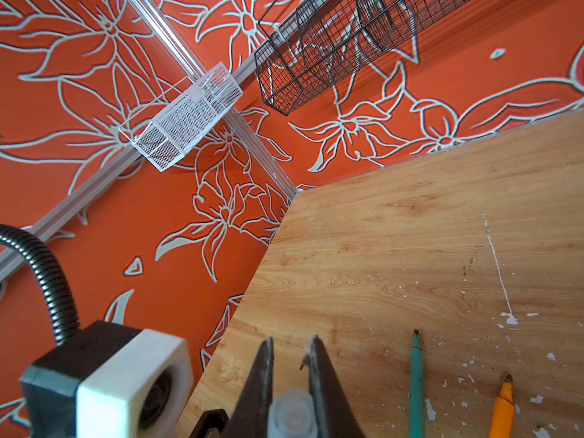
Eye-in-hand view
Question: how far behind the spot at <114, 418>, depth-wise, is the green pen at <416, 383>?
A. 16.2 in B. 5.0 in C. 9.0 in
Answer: C. 9.0 in

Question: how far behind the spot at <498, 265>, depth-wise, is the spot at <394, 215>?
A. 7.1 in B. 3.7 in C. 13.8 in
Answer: A. 7.1 in

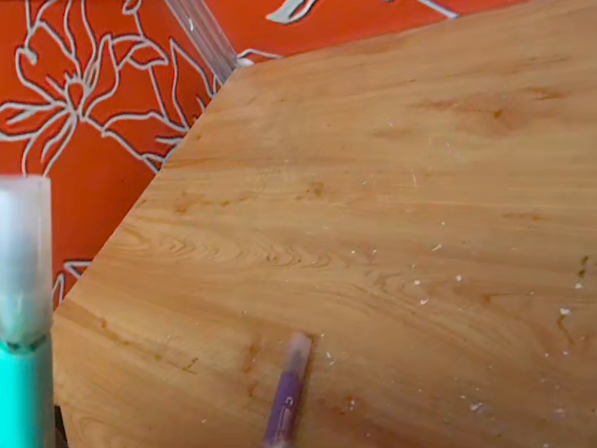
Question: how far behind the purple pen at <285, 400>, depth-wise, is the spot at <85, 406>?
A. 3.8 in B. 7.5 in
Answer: A. 3.8 in

